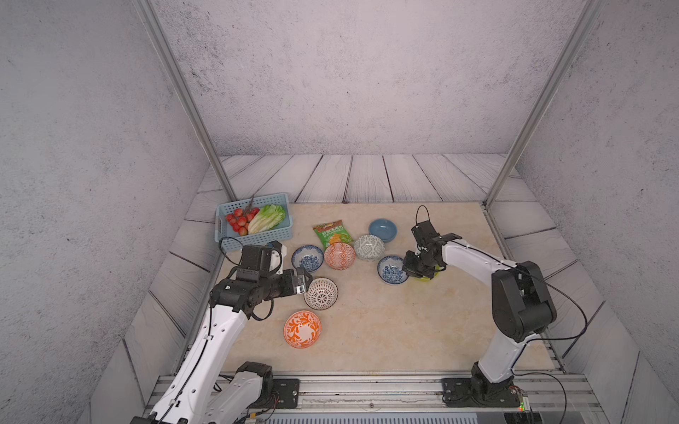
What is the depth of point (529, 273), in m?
0.504
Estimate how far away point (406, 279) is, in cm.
93.1
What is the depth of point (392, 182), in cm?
119.3
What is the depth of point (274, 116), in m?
0.960
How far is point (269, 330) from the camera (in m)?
0.871
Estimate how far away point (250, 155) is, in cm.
108.0
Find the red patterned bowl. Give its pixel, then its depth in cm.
(338, 255), 103.7 cm
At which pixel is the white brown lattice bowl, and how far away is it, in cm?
(321, 294), 93.0 cm
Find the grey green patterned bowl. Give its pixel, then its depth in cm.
(369, 247), 106.3 cm
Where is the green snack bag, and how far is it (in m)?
(335, 232), 1.077 m
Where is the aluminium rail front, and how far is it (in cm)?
(344, 398), 74.3 cm
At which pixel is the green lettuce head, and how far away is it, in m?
(270, 216), 1.106 m
